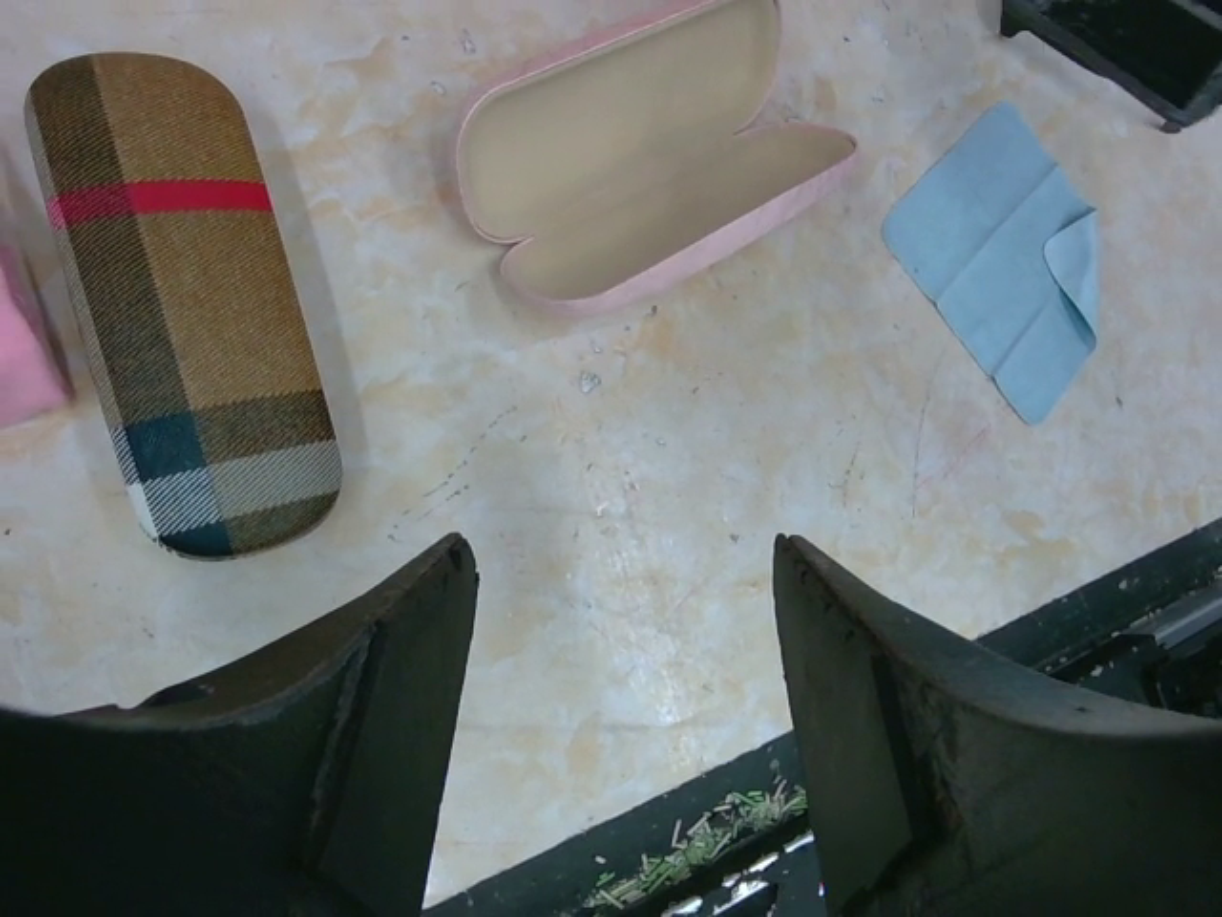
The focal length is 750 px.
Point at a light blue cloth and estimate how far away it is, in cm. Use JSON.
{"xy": [995, 234], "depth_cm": 39.7}
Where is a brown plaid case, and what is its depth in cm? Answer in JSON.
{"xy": [159, 205], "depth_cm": 21.7}
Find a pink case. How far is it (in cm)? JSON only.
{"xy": [608, 157], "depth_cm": 31.7}
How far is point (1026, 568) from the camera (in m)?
0.377
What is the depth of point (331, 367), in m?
0.266
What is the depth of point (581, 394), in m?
0.300
